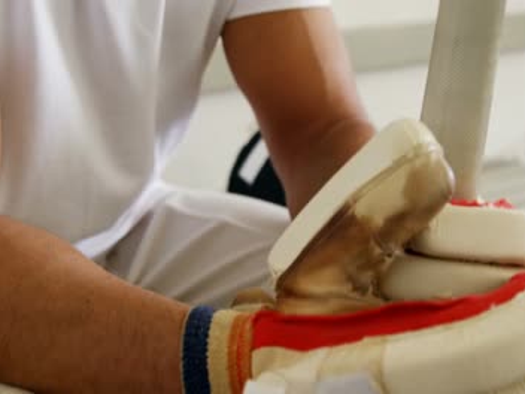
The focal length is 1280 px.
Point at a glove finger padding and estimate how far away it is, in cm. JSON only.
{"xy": [360, 223], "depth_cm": 75.4}
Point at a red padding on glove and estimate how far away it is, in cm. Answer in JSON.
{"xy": [378, 320], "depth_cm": 74.0}
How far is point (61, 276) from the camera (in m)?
0.807
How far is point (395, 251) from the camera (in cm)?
77.6
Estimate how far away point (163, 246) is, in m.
1.085
